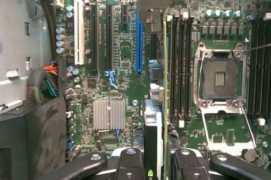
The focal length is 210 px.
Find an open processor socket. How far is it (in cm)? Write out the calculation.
Position in the image: (220, 78)
Endpoints: (219, 50), (219, 110)
Size in the image = 110 - 50 = 60 px
Actual size: about 8.5 cm
Distance = focal length * actual size / size in the image = 210 * 8.5 / 60 = 29.8 cm
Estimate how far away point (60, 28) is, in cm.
28.2
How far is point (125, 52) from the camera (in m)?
0.29
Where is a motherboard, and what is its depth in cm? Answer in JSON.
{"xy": [107, 85], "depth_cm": 29.6}
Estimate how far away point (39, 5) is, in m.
0.24
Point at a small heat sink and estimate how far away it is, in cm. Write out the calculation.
Position in the image: (109, 114)
Endpoints: (93, 114), (125, 114)
Size in the image = 125 - 93 = 32 px
Actual size: about 4.5 cm
Distance = focal length * actual size / size in the image = 210 * 4.5 / 32 = 29.5 cm
